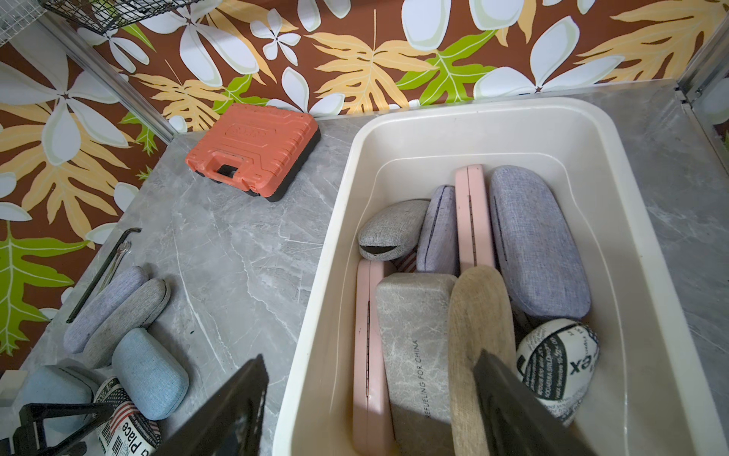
**Question:** How far is the fingertip position from the pink case @ (472, 203)? In centimeters, please. Leave out the unit.
**Answer:** 21.8

**Question:** how far sideways is the grey felt case @ (545, 279) from the tool tip
In centimeters, please. Leave out the unit. Positive means right.
**Answer:** 14.2

**Question:** Still short of the grey felt case @ (545, 279) after the jaws advance 20 cm straight ahead? Return a boolean.
**Answer:** False

